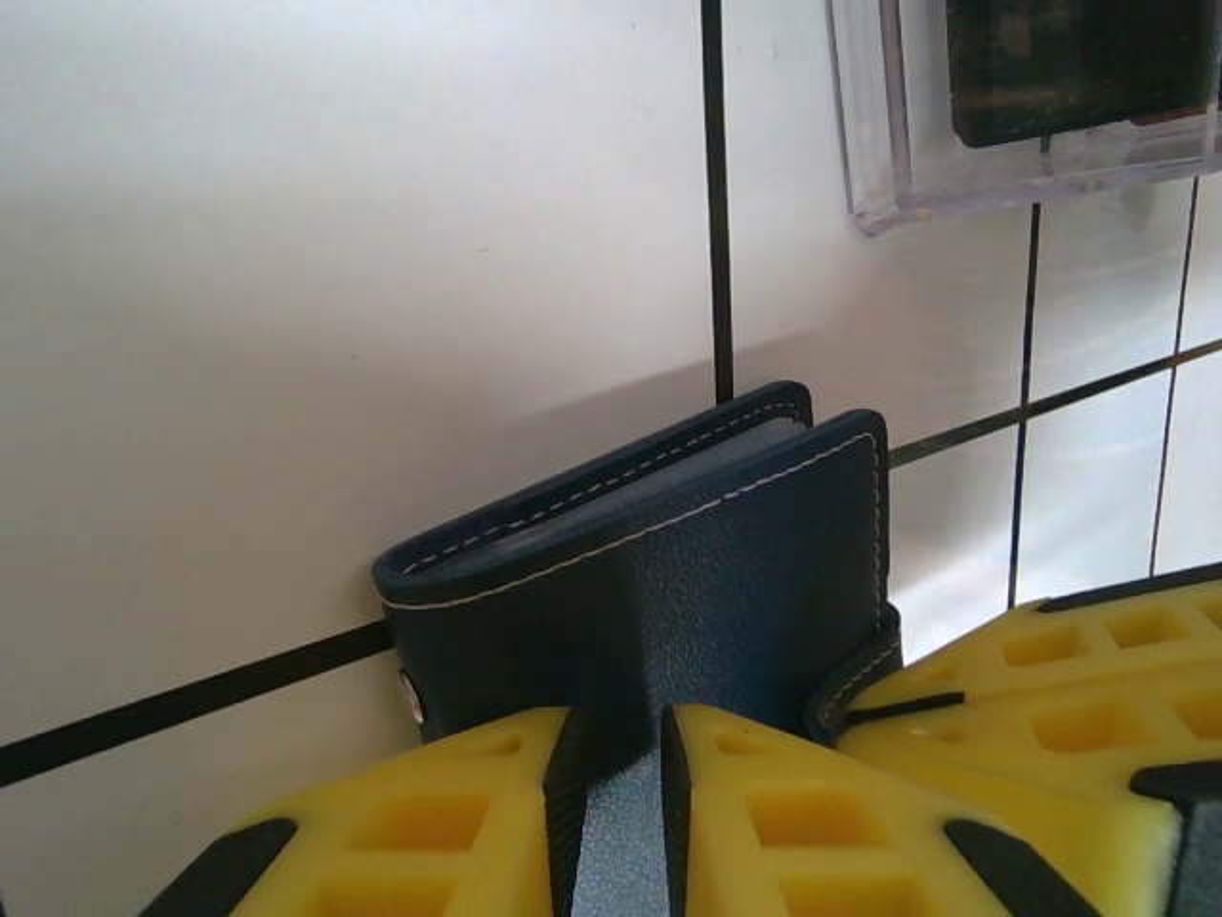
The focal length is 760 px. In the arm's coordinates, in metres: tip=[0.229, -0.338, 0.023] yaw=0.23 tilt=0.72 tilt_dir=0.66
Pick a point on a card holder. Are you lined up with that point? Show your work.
Card holder: at (650, 554)
Where the gripper would land if lowered vertically: (614, 735)
Offset right in the picture ≈ 0.004 m
Offset up in the picture ≈ 0.024 m
Picture right, in the arm's axes = (cos(yaw), sin(yaw)) = (cos(0.23), sin(0.23)) = (0.974, 0.228)
Picture up, in the arm's axes = (-sin(yaw), cos(yaw)) = (-0.228, 0.974)
Move = offset right × picture right + offset up × picture up = 0.004 × (0.974, 0.228) + 0.024 × (-0.228, 0.974) = (-0.002, 0.024) m
Goal = tip + move = (0.229, -0.338) + (-0.002, 0.024) = (0.227, -0.314) m
Length of the move = √((-0.002)² + 0.024²) = 0.024 m
Lined up (within 0.02 m)? 0.024 ≥ 0.02, so no
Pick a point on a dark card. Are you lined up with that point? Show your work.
Dark card: at (1077, 67)
Where the gripper would land if lowered vertically: (614, 735)
Offset right in the picture ≈ 0.083 m
Offset up in the picture ≈ 0.091 m
Picture right, in the arm's axes = (cos(yaw), sin(yaw)) = (cos(0.23), sin(0.23)) = (0.974, 0.228)
Picture up, in the arm's axes = (-sin(yaw), cos(yaw)) = (-0.228, 0.974)
Move = offset right × picture right + offset up × picture up = 0.083 × (0.974, 0.228) + 0.091 × (-0.228, 0.974) = (0.060, 0.108) m
Goal = tip + move = (0.229, -0.338) + (0.060, 0.108) = (0.289, -0.230) m
Length of the move = √(0.060² + 0.108²) = 0.124 m
Lined up (within 0.02 m)? 0.124 ≥ 0.02, so no
